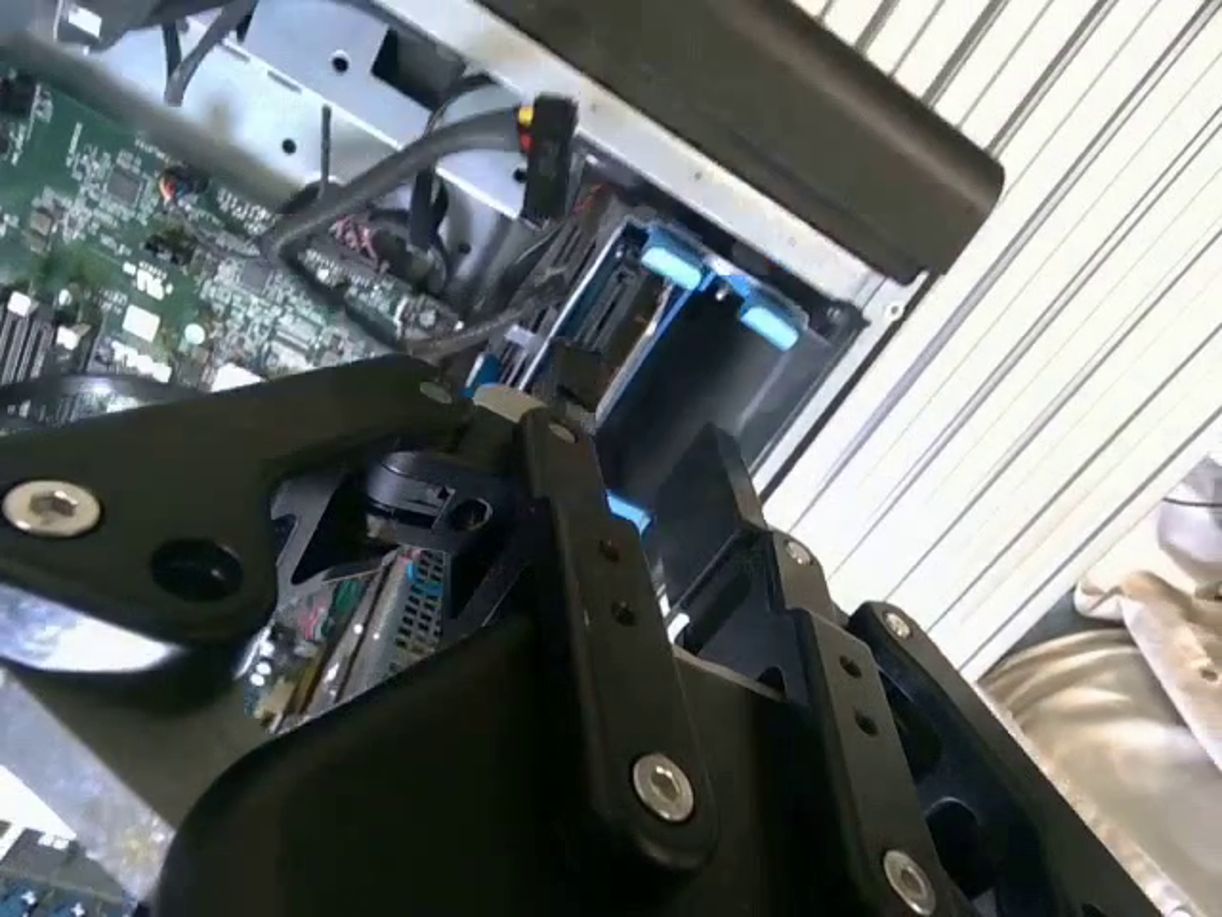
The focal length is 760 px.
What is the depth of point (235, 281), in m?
0.325
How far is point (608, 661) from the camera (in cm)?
7.3
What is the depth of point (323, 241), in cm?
31.5
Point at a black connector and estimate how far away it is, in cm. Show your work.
Location: (554, 123)
Opposite edges: (539, 225), (553, 95)
Span in pixels = √((553 − 539)² + (225 − 95)²) = 131 px
Real span ≈ 2.4 cm
Depth = focal length × real span / span in pixels = 760 × 2.4 / 131 = 13.9 cm
